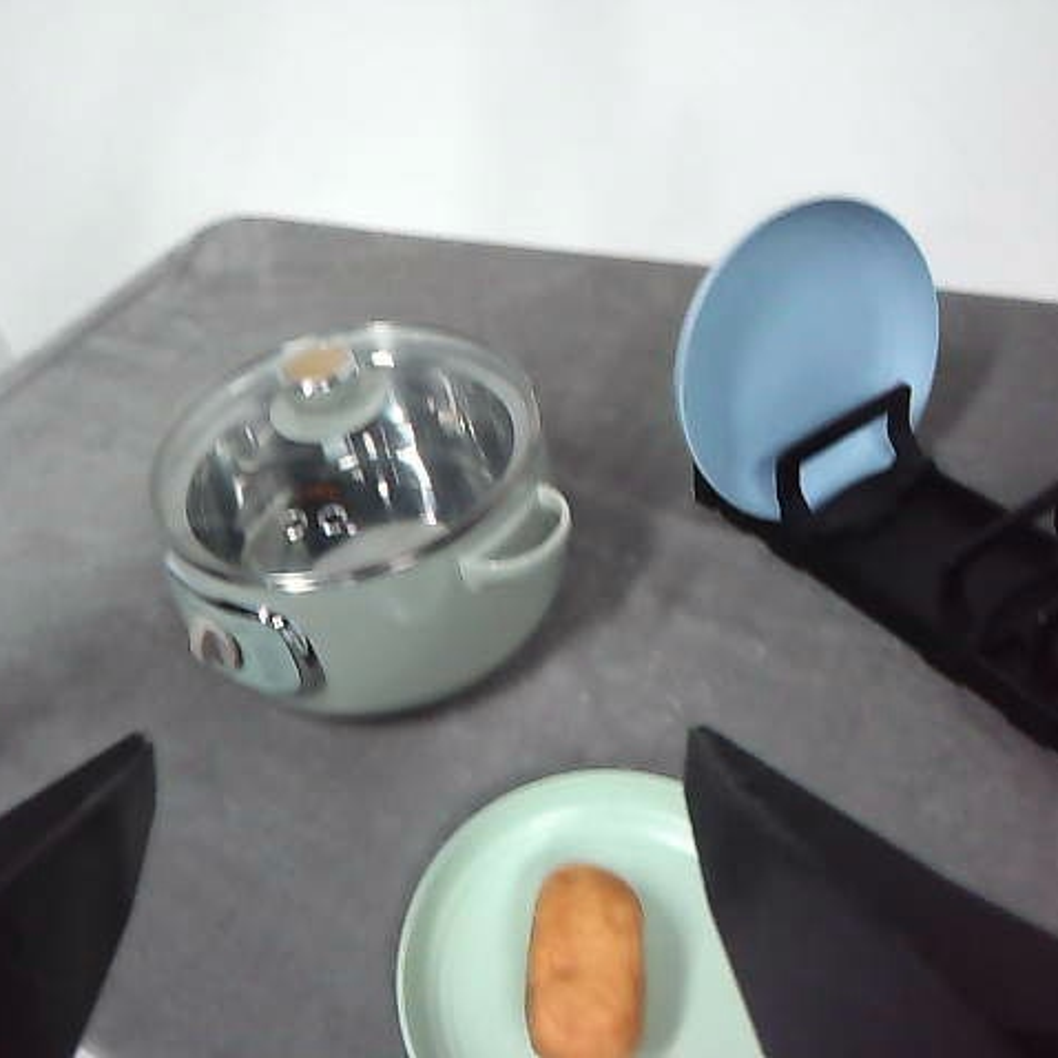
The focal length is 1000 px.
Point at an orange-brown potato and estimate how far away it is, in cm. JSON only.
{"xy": [585, 941], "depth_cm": 44.6}
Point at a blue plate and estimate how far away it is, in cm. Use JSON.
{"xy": [815, 315], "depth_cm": 63.8}
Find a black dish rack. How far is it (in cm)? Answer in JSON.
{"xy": [992, 594], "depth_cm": 57.3}
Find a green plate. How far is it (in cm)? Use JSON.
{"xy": [618, 820], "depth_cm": 52.6}
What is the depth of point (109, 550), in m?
0.79
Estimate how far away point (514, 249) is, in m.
1.02
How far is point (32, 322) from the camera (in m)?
1.69
